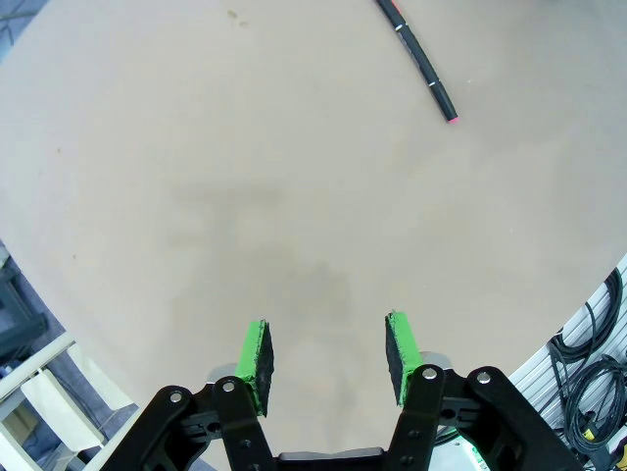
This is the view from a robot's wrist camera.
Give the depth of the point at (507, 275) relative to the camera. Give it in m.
0.291 metres.
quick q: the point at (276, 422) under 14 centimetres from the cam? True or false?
False.
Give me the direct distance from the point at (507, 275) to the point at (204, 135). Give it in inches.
11.3 inches.
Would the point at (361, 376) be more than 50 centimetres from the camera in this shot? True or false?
False.
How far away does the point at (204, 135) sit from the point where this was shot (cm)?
25.8 centimetres.
